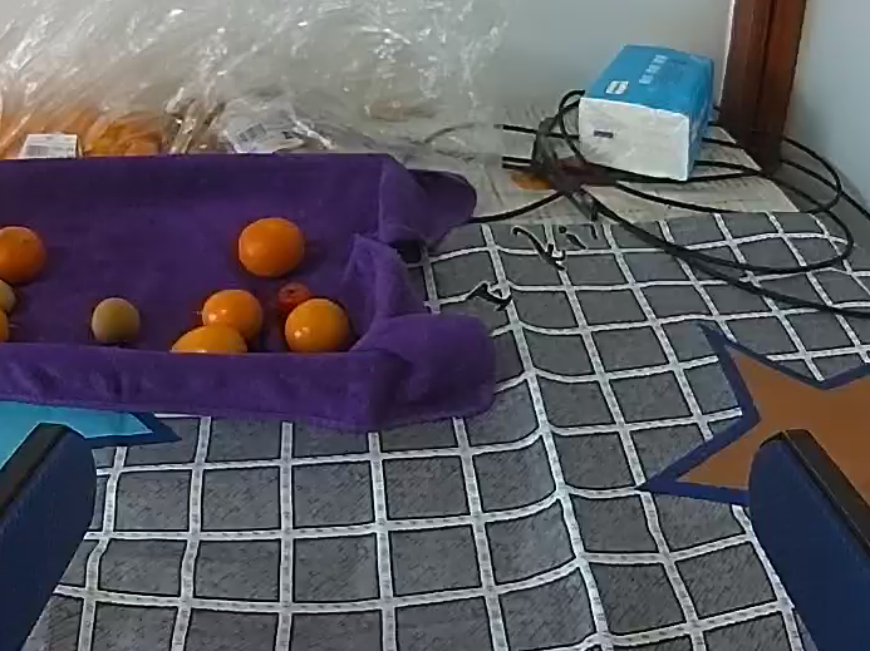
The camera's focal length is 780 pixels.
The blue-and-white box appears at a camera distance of 56.3cm.
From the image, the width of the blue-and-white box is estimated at 10.0cm.
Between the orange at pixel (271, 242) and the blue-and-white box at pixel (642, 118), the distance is 28.9cm.
